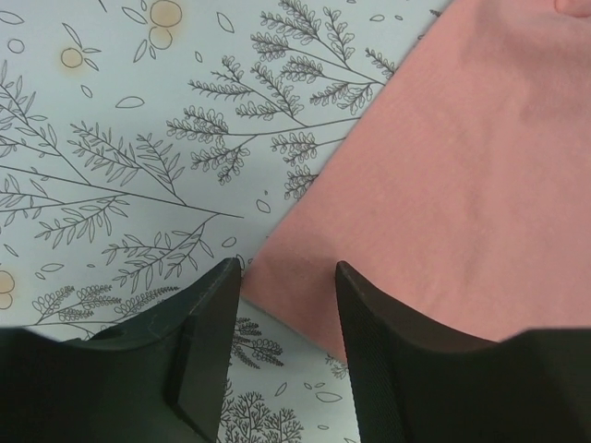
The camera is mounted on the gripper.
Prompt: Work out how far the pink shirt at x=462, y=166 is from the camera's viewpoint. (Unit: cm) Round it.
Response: Looks like 15 cm.

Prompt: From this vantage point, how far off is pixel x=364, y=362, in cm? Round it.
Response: It's about 9 cm away.

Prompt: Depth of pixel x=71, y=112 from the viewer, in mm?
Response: Close to 147 mm.

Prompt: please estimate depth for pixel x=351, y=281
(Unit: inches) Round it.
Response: Roughly 5 in from the viewpoint.

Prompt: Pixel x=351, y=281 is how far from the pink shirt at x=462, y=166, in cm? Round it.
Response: Around 8 cm, point to point.

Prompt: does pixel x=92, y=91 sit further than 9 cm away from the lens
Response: yes

